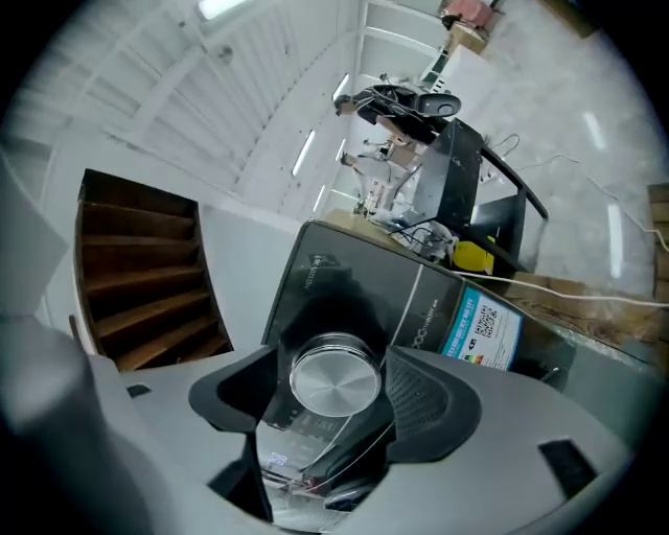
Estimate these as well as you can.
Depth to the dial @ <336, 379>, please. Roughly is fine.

3 inches.

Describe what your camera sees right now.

A fisheye view of a bright, white-walled workspace shows dark gripper jaws around a round silver-topped object in front of a dark appliance, with shelves to the left and cluttered tables behind.

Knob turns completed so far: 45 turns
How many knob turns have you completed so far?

I have completed 45 knob turns so far.

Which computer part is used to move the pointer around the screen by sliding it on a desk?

A mouse

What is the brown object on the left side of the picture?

A wooden shelf unit

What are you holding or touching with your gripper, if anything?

My jaws are around a round object with a silver top, though I can't tell for sure whether they are gripping it.

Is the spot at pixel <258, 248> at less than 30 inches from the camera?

No.

